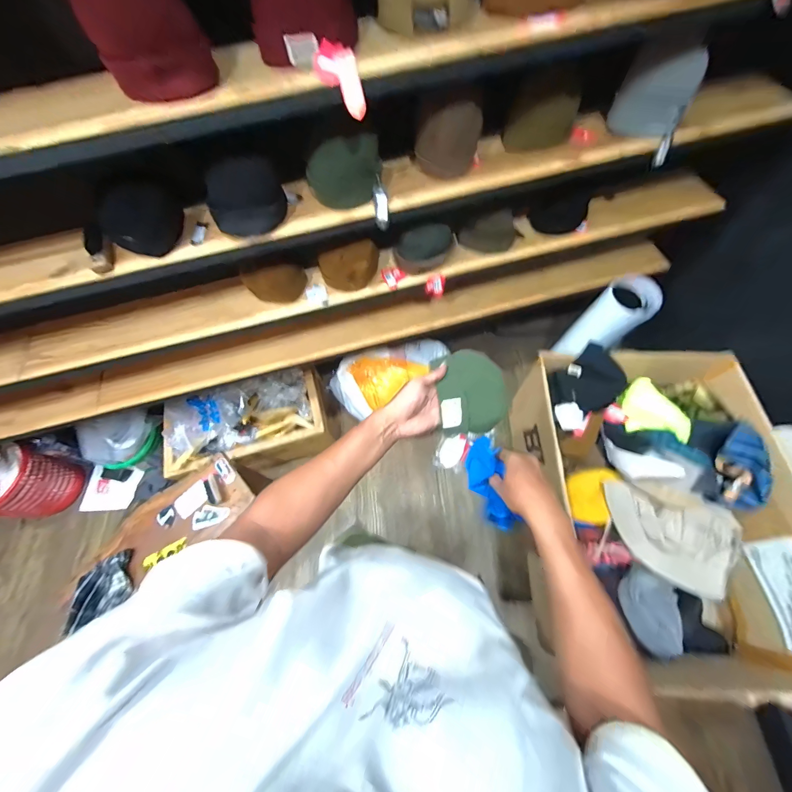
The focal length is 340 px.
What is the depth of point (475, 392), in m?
0.545
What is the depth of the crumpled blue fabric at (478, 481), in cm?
56.6
